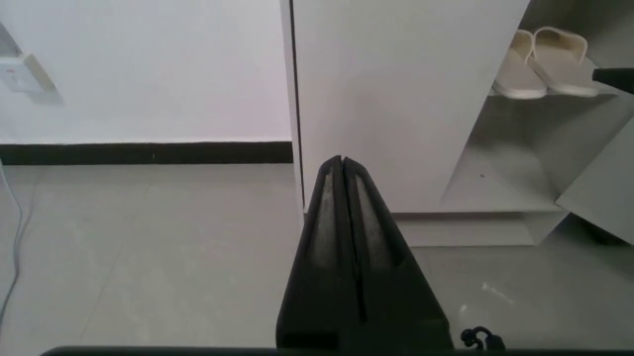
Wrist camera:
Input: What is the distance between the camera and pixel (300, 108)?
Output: Estimated at 33.5cm.
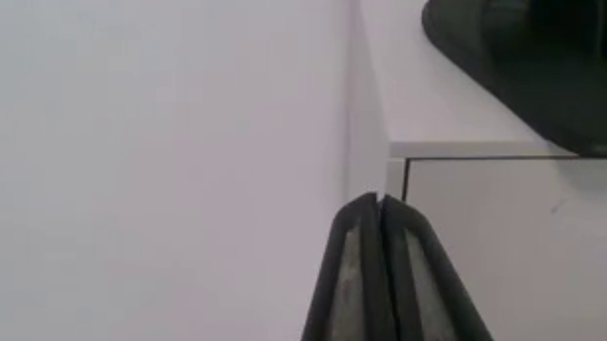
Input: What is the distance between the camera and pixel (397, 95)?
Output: Estimated at 28.6cm.
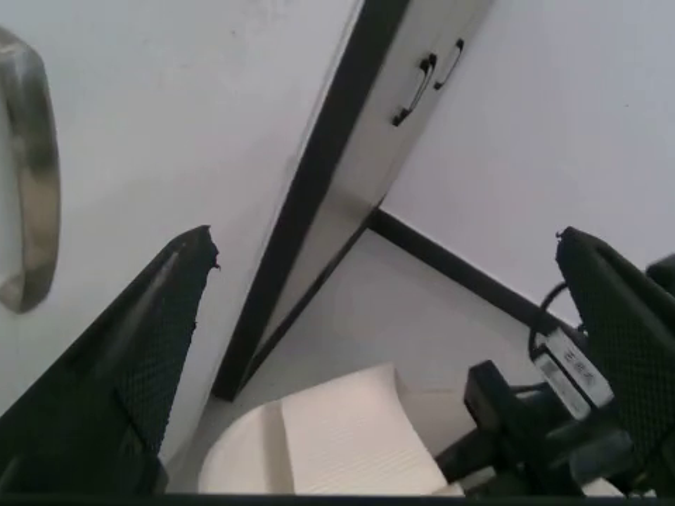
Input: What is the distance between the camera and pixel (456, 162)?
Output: Estimated at 99.4cm.
